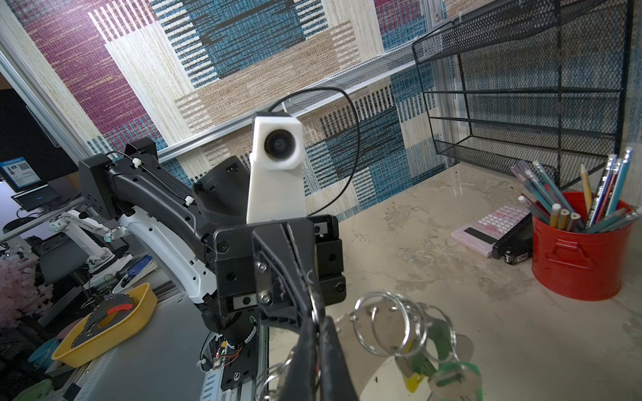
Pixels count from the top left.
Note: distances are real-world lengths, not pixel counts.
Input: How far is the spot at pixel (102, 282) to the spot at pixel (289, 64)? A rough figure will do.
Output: 1252 millimeters
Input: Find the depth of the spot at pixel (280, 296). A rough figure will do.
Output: 138 millimeters
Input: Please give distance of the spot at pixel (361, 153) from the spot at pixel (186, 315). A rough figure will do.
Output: 706 millimeters
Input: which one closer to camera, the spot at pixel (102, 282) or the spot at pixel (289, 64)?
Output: the spot at pixel (289, 64)
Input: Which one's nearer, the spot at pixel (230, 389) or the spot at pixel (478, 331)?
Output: the spot at pixel (478, 331)
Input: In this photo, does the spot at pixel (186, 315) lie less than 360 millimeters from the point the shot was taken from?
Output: no
